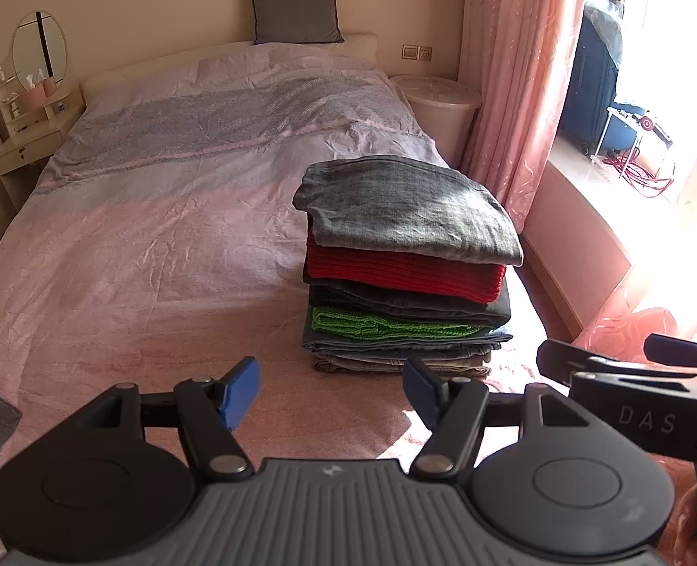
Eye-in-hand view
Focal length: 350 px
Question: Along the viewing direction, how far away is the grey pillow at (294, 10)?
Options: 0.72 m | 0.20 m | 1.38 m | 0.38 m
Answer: 1.38 m

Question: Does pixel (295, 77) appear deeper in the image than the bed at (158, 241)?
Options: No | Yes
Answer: Yes

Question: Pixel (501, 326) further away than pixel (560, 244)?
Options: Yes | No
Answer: No

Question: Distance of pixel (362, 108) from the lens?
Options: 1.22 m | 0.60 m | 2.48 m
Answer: 1.22 m

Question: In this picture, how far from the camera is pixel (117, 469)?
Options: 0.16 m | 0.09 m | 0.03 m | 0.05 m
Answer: 0.05 m

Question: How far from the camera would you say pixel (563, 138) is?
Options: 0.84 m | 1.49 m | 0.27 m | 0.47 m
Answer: 1.49 m

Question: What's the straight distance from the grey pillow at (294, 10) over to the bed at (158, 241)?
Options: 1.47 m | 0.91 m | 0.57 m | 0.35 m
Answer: 1.47 m

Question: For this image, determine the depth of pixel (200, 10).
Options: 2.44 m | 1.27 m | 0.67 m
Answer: 1.27 m

